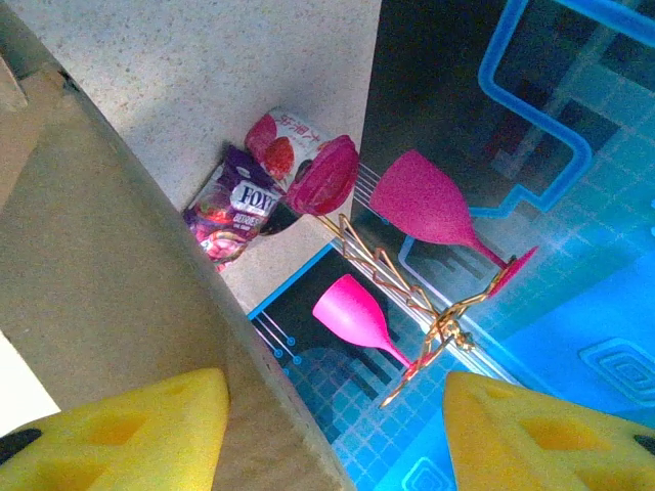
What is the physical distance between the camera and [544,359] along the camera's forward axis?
705mm

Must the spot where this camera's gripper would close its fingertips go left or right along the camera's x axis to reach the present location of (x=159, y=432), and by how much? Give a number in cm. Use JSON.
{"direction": "left", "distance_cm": 2.8}

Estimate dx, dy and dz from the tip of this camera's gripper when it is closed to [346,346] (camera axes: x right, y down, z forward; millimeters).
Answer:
(40, 187, 777)

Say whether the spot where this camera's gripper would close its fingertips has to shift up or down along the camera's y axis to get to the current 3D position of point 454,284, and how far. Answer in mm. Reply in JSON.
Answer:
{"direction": "down", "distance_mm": 42}

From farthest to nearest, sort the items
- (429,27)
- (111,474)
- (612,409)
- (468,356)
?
(468,356) → (612,409) → (429,27) → (111,474)

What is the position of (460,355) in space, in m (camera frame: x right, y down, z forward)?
(0.285, 0.238, 0.854)

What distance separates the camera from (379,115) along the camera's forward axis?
0.60 meters

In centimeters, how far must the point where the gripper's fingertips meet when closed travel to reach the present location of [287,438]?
1.4

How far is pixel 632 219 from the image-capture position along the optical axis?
1.380ft

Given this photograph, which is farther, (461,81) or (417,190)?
(461,81)

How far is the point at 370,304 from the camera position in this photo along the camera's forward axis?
0.58m

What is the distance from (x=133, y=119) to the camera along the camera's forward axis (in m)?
0.32

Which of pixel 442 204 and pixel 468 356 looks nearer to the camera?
pixel 442 204

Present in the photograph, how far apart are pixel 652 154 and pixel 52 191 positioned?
462mm

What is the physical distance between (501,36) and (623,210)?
225 millimetres

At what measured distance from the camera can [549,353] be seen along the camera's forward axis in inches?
26.91

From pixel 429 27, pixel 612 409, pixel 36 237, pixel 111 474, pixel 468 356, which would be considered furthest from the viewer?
pixel 468 356

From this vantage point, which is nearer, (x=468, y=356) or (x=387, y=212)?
(x=387, y=212)

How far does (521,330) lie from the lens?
701 mm

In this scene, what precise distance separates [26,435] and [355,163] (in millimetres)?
394

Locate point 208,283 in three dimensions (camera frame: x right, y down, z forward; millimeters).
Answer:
(-27, 9, 91)

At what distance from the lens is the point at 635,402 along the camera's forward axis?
605mm

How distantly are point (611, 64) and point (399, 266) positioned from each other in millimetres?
585

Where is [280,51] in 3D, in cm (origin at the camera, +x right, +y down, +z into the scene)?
(-4.7, -19.4, 39.7)

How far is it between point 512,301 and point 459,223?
0.32 metres

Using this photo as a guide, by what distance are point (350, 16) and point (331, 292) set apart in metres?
0.35

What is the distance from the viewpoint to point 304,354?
0.86 meters
